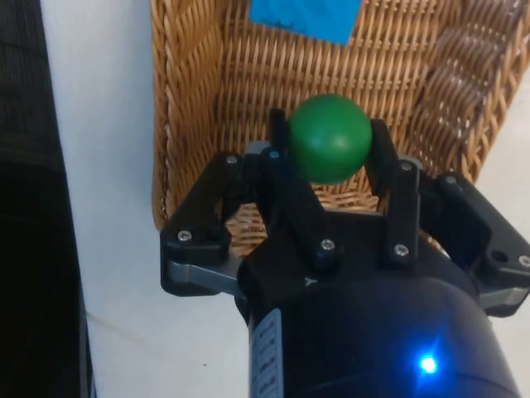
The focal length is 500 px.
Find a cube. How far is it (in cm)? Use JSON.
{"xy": [304, 17], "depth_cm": 23.8}
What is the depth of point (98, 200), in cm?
40.4
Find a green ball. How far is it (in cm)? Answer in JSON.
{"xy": [330, 138], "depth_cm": 19.7}
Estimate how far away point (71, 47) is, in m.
0.327
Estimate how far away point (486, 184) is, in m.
0.372
